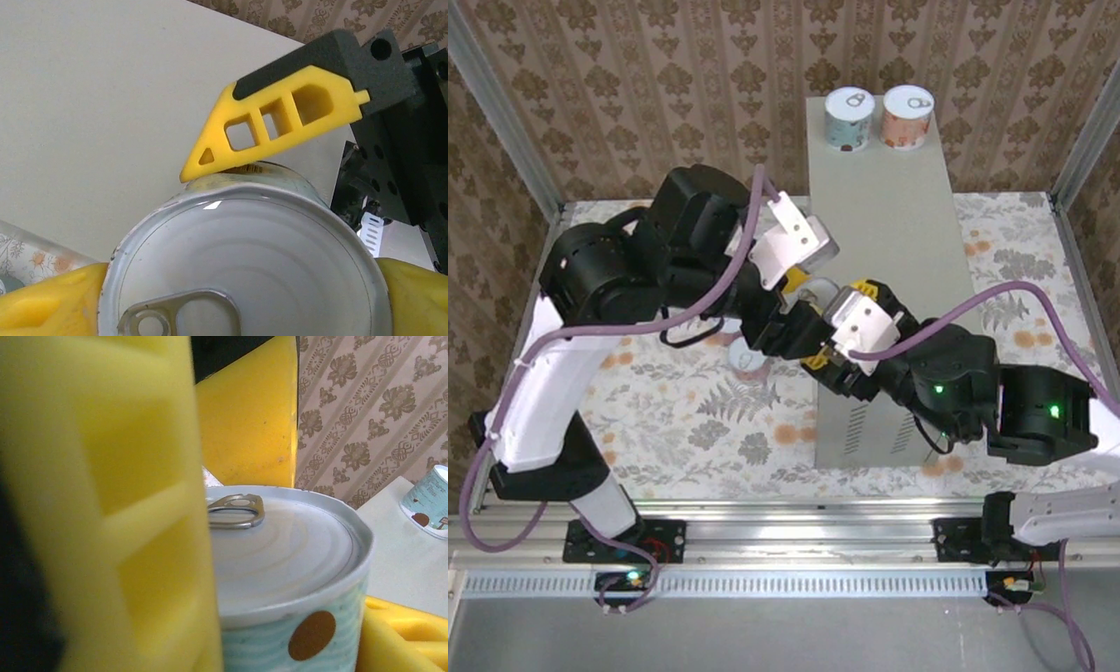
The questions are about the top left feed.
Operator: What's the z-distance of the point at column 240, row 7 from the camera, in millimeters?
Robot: 720 mm, roughly.
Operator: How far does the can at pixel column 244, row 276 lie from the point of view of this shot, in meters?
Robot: Depth: 0.082 m.
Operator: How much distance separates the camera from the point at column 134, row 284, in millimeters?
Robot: About 84 mm from the camera.
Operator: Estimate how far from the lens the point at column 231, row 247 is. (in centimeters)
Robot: Close to 8.2 cm.
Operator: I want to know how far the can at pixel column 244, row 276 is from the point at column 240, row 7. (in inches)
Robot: Close to 29.5 in.
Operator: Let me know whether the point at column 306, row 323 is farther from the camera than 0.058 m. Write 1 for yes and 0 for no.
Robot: 1
